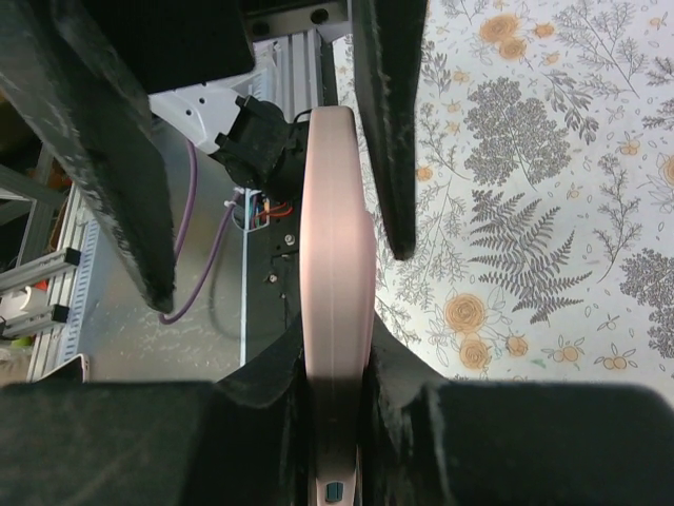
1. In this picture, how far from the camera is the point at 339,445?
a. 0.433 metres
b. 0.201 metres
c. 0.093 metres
c
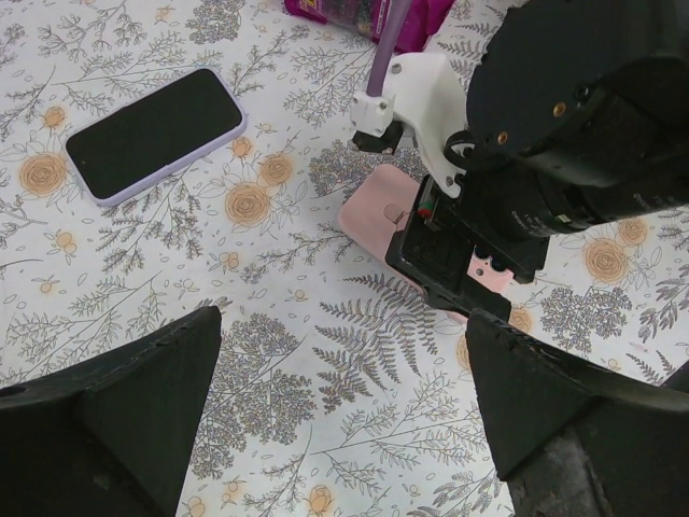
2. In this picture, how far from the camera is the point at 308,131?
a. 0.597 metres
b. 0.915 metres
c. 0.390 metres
c
